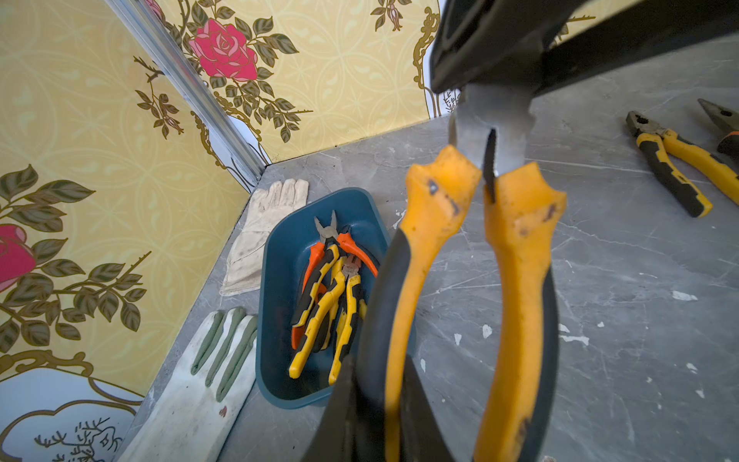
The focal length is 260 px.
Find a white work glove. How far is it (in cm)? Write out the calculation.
Location: (270, 206)
Opposite edges: (225, 295), (290, 178)
Size in the image = sqrt((290 - 225)^2 + (295 - 178)^2) = 134 px
Actual size: about 25.3 cm
Depth = focal length * actual size / size in the image = 260 * 25.3 / 134 = 49.1 cm
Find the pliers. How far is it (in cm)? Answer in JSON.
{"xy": [658, 140], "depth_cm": 31.5}
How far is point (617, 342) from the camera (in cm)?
22.3
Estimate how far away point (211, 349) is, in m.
0.356
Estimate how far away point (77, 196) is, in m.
0.372
